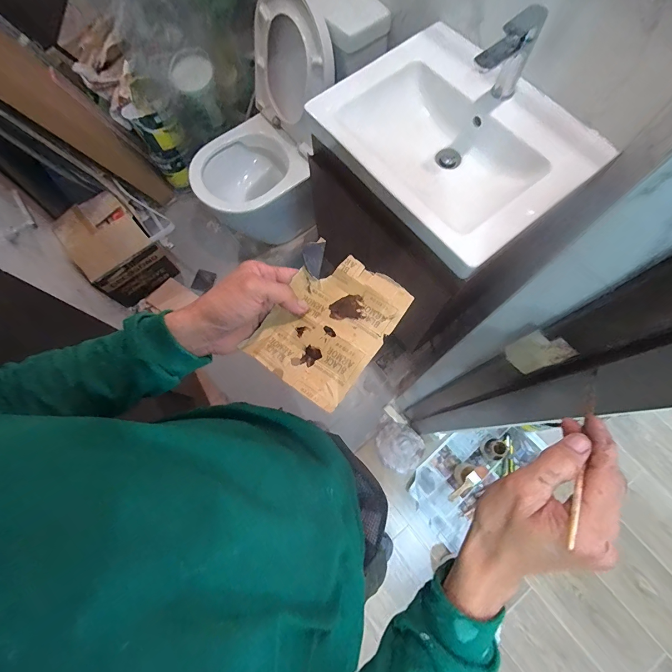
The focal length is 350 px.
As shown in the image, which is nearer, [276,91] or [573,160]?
[573,160]

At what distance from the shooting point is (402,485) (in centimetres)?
129.7

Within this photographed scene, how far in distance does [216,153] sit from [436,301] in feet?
3.46

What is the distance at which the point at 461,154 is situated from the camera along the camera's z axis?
0.87 metres

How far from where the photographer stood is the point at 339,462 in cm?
47.0

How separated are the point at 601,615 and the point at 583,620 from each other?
5.7 centimetres

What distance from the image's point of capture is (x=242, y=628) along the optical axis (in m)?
0.24

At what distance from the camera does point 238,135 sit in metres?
1.34

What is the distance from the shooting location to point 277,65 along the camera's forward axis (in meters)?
1.19

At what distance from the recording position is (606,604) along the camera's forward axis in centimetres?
116.2

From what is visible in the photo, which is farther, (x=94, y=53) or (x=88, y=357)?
(x=94, y=53)

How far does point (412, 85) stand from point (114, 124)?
1.28m

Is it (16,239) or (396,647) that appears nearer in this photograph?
(396,647)

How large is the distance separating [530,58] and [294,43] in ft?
2.45

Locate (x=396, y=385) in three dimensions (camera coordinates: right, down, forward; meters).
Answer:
(0.249, 0.206, 1.445)

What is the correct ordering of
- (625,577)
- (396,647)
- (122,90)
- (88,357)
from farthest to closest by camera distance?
(122,90)
(625,577)
(88,357)
(396,647)

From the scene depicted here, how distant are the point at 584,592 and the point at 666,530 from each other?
395 mm

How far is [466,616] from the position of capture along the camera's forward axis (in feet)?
0.85

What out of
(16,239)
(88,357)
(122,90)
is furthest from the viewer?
(122,90)

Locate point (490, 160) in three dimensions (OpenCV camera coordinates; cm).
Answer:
(37.4, -42.4, 84.2)

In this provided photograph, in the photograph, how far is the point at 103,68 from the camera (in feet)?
4.40

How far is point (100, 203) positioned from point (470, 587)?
5.457 feet

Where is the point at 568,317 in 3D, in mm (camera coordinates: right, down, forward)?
(243, -19, 364)
